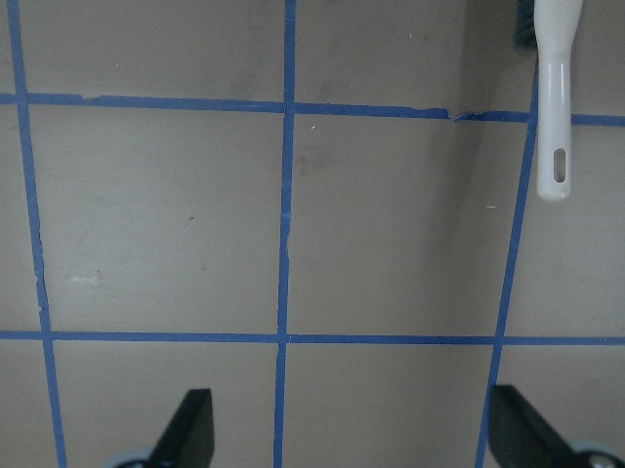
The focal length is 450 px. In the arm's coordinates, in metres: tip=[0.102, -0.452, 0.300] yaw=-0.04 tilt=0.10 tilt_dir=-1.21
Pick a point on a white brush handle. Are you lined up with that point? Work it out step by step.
White brush handle: at (557, 17)
Going straight down, the gripper lands at: (314, 235)
Offset right in the picture ≈ 0.197 m
Offset up in the picture ≈ 0.189 m
Picture right, in the arm's axes = (cos(yaw), sin(yaw)) = (cos(-0.04), sin(-0.04)) = (0.999, -0.040)
Picture up, in the arm's axes = (-sin(yaw), cos(yaw)) = (0.040, 0.999)
Move = offset right · picture right + offset up · picture up = 0.197 · (0.999, -0.040) + 0.189 · (0.040, 0.999) = (0.204, 0.181) m
Target = tip + move = (0.102, -0.452) + (0.204, 0.181) = (0.306, -0.271) m
Distance to move = √(0.204² + 0.181²) = 0.273 m
Lined up (within 0.02 m)? 0.273 ≥ 0.02, so no
